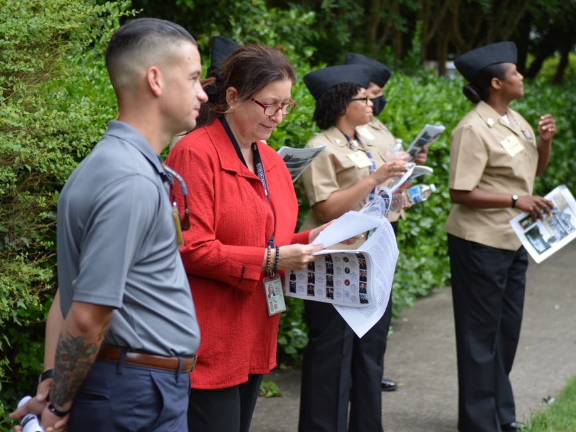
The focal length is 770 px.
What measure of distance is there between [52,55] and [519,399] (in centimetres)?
383

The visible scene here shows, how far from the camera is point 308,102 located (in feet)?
18.9

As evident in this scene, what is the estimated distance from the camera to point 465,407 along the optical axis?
14.9 feet

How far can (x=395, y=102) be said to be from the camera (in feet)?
24.1

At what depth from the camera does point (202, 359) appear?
9.18 ft

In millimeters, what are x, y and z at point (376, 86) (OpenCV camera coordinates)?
(618, -901, 5343)

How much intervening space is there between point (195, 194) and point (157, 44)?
0.75m

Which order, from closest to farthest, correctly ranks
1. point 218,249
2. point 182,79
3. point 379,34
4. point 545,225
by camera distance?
point 182,79 < point 218,249 < point 545,225 < point 379,34

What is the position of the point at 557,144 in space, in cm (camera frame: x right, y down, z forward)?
(372, -98, 1050)

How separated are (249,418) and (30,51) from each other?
183cm

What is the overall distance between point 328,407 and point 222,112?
1.83 metres

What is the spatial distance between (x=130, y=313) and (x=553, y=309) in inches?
251

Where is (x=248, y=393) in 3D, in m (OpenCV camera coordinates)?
(-0.16, 0.71, 3.06)

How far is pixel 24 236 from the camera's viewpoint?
3.41m

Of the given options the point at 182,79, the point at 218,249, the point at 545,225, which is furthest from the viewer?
the point at 545,225

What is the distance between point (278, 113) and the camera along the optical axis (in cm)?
290

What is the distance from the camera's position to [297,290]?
324 cm

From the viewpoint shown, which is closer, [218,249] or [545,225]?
[218,249]

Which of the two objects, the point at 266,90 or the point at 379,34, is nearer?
the point at 266,90

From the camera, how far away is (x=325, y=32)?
10.8 meters

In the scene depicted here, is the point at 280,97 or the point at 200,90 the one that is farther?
the point at 280,97

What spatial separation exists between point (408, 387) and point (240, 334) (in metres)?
3.06

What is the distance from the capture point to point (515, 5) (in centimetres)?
1412
